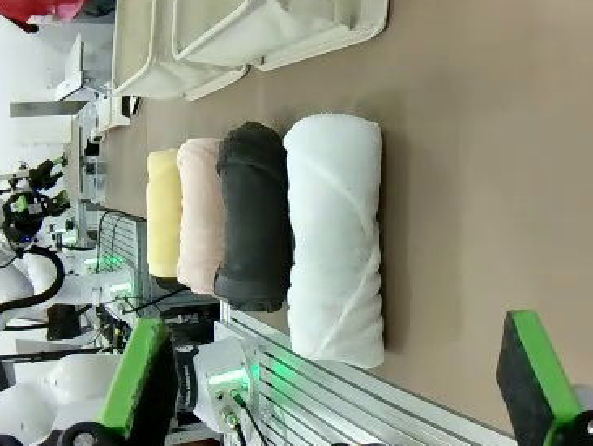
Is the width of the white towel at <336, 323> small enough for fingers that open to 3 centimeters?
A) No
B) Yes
A
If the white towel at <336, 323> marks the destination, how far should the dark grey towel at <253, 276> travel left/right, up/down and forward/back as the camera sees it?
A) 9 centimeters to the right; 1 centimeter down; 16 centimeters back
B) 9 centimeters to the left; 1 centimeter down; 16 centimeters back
A
